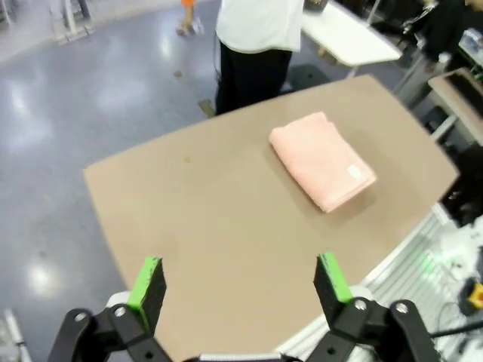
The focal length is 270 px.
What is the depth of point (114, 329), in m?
0.088
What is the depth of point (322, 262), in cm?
12.7
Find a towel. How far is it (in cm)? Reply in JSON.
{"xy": [322, 158], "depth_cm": 69.4}
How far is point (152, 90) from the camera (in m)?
1.985
